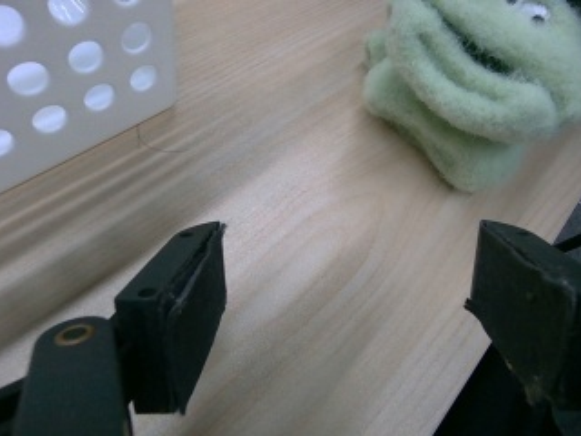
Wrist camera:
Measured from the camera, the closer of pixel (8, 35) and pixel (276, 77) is pixel (8, 35).
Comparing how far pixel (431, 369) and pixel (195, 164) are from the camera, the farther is pixel (195, 164).
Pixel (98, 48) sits 11.0 centimetres from the camera.
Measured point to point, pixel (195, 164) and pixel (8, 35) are 6.3 centimetres apart.
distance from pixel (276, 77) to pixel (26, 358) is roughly 13.3 centimetres
